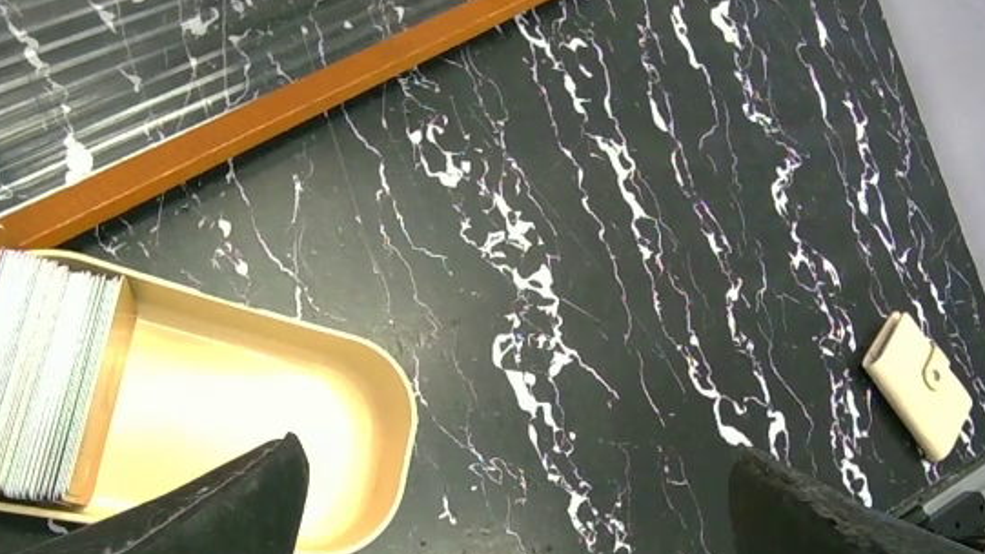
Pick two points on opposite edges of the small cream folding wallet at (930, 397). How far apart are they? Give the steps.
True size: about 11.5 cm
Edge pixels: (881, 329), (959, 437)
Apparent size = sqrt((959 - 881)^2 + (437 - 329)^2) = 133 px
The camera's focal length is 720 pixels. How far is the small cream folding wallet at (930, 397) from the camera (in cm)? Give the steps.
Distance from the camera = focal length * true size / apparent size = 720 * 11.5 / 133 = 62.3 cm
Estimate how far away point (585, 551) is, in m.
0.418
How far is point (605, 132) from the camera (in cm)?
48.8
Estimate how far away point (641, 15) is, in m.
0.529
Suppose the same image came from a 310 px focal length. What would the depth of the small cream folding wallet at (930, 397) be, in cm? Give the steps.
Distance from the camera = focal length * true size / apparent size = 310 * 11.5 / 133 = 26.8 cm
